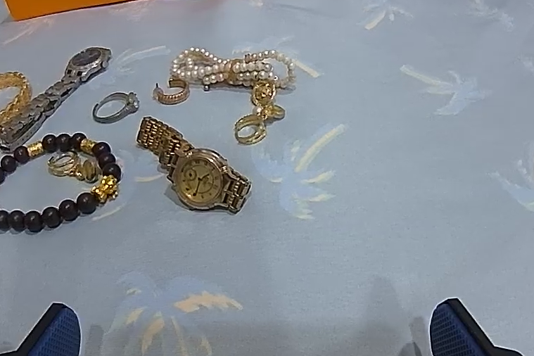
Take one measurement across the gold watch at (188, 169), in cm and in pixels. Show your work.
Real size: about 1.9 cm
Edge pixels: (176, 191), (200, 148)
Apparent size = sqrt((200 - 176)^2 + (191 - 148)^2) = 49 px
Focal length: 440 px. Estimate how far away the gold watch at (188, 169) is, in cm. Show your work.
Distance = focal length * real size / apparent size = 440 * 1.9 / 49 = 17.1 cm
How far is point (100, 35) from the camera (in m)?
0.27
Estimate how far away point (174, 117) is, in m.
0.20
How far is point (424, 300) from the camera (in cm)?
13.3
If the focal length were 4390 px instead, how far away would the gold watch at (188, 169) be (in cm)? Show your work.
Distance = focal length * real size / apparent size = 4390 * 1.9 / 49 = 170.2 cm
